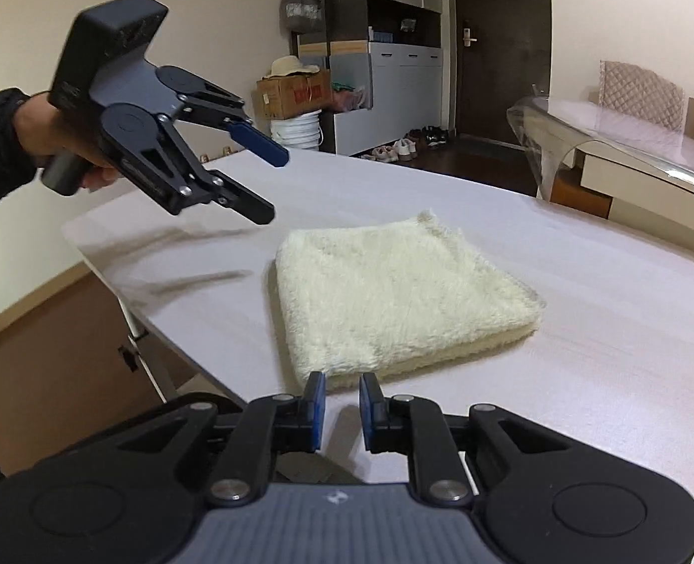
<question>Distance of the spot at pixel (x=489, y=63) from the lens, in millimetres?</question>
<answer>~2754 millimetres</answer>
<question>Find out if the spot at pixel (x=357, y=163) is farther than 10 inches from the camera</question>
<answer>yes</answer>
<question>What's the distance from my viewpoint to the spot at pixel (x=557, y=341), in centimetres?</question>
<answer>~19.9 centimetres</answer>
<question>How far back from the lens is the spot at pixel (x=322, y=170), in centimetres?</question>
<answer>~48.9 centimetres</answer>
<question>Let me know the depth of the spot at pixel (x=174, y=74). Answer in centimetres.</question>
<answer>~24.4 centimetres</answer>
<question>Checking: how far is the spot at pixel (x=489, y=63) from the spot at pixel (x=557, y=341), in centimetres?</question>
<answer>~345.6 centimetres</answer>
